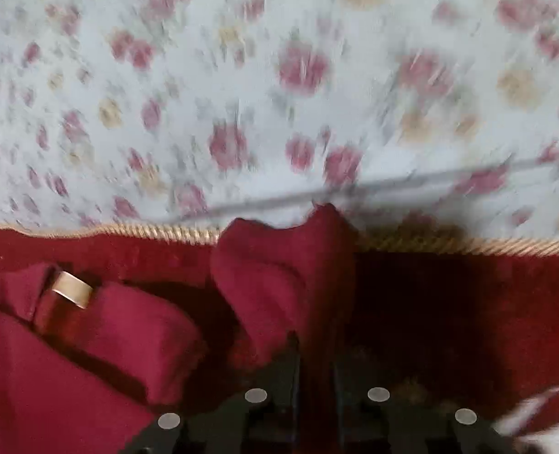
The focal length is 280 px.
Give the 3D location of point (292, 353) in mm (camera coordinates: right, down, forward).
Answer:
(4, 46, 96)

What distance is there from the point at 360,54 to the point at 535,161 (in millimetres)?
113

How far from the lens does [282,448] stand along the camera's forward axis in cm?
5.8

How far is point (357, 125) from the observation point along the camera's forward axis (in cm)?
13.4

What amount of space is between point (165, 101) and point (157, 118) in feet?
0.04

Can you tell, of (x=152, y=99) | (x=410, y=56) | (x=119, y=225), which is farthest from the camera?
(x=119, y=225)

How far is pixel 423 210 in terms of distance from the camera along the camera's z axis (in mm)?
145

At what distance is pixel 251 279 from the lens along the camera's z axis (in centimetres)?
14.1

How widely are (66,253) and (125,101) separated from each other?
16.5cm

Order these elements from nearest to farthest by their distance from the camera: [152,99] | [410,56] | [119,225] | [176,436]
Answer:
1. [176,436]
2. [410,56]
3. [152,99]
4. [119,225]

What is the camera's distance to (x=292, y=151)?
149 millimetres

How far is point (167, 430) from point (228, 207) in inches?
5.39

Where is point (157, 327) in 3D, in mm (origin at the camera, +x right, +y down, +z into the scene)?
(-71, 55, 143)

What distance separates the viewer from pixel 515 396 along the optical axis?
0.279 ft

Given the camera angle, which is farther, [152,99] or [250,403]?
[152,99]

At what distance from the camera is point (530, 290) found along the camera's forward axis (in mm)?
115

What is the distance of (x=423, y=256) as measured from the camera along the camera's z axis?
0.504ft

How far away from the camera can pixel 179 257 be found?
0.637 feet

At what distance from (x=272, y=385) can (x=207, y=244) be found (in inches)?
5.21

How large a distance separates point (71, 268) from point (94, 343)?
0.10 metres

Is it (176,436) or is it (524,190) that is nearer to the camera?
(176,436)

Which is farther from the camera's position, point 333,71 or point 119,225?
point 119,225

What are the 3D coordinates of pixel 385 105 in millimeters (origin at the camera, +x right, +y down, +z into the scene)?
(51, -63, 126)
